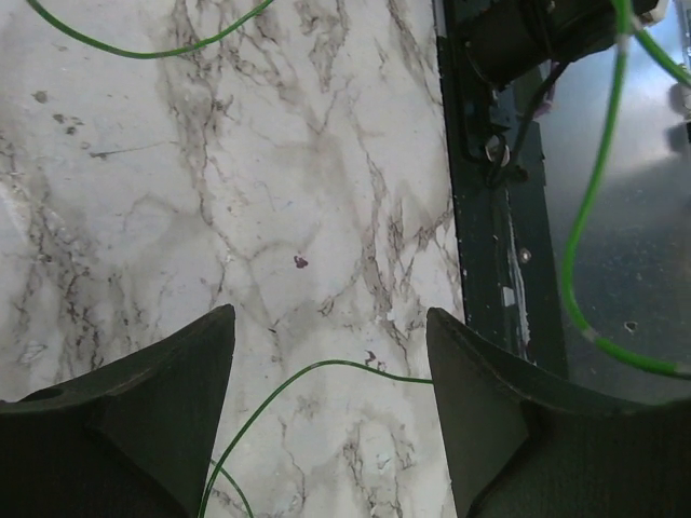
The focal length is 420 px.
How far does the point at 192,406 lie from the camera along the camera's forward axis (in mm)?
107

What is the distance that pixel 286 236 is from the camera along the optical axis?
10.32 inches

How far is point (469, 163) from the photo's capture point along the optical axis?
363 mm

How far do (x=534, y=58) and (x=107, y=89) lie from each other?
30.7 cm

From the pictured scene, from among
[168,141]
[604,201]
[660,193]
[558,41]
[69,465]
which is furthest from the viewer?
[660,193]

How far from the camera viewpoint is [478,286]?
1.146ft

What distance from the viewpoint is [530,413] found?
64 millimetres

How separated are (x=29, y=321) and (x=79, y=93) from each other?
11.4 centimetres

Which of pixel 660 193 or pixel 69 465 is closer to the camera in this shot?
pixel 69 465

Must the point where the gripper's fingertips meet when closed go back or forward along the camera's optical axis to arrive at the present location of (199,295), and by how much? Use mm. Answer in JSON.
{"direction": "forward", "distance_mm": 80}

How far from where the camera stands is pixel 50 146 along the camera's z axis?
0.202m

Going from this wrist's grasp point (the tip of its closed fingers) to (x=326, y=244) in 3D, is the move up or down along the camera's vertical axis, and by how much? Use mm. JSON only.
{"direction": "up", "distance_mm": 32}

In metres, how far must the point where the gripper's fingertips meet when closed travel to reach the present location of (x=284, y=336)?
0.111

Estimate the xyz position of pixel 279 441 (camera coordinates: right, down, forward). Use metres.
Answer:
(-0.040, 0.102, 0.242)

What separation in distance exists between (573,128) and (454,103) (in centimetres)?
18.5

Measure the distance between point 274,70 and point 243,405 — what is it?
0.208 metres

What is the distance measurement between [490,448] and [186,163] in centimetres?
21.5

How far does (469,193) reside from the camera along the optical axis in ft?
1.177

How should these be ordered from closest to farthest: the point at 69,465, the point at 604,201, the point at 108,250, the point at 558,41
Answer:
the point at 69,465
the point at 108,250
the point at 558,41
the point at 604,201

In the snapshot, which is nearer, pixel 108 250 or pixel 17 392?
pixel 17 392

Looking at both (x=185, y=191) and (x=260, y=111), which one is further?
(x=260, y=111)

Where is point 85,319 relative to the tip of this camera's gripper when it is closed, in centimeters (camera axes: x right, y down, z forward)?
(-11.9, 0.8, 5.1)

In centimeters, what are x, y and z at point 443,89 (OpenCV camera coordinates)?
(8.0, -14.9, 35.9)

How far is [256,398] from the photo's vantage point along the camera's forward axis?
0.239m

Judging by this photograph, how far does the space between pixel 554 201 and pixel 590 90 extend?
0.177 metres

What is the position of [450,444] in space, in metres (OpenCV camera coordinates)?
(0.027, 0.048, 0.113)

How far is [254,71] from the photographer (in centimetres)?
26.5
